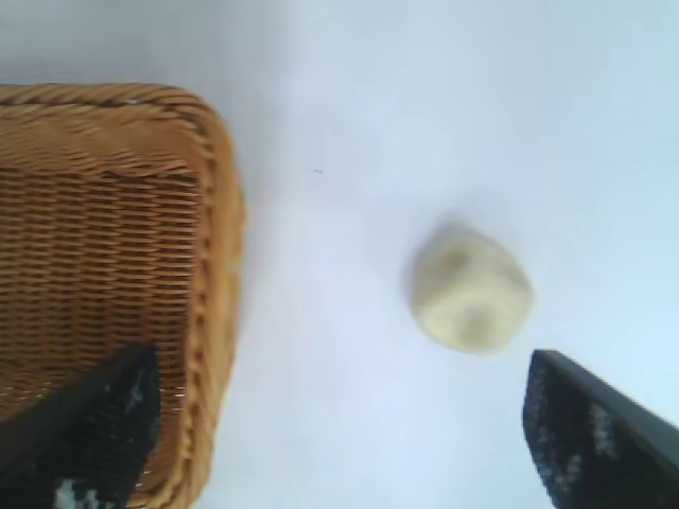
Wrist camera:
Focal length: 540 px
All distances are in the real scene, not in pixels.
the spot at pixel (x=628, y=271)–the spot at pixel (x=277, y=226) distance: 7.5 inches.
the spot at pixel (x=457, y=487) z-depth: 11.8 inches.
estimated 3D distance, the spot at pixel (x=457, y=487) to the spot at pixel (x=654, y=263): 6.3 inches.
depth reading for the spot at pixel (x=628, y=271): 11.1 inches.
